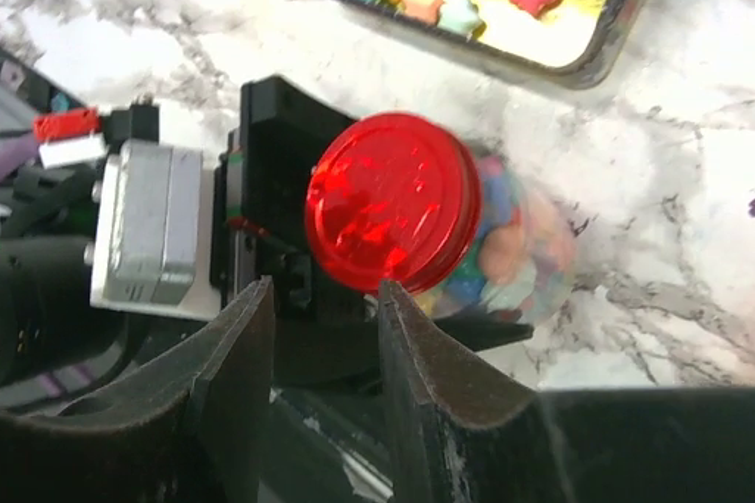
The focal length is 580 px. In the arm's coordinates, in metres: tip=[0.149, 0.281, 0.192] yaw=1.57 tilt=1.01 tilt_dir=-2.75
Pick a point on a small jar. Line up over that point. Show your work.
Small jar: pixel (412, 208)
Where the gripper would land: (431, 277)
Offset right in the image ≈ 0.004 m
Offset up in the image ≈ 0.024 m
Image right, in the arm's axes = (cos(yaw), sin(yaw)) = (cos(1.57), sin(1.57)) = (0.001, 1.000)
Image up, in the arm's axes = (-sin(yaw), cos(yaw)) = (-1.000, 0.001)
Move = offset right * image right + offset up * image up = 0.004 * (0.001, 1.000) + 0.024 * (-1.000, 0.001) = (-0.024, 0.004) m
Target = tip + move = (0.149, 0.281) + (-0.024, 0.004) = (0.125, 0.285) m
Length of the move = sqrt((-0.024)^2 + 0.004^2) = 0.024 m
Lined up already (within 0.02 m)? 0.024 >= 0.02, so no
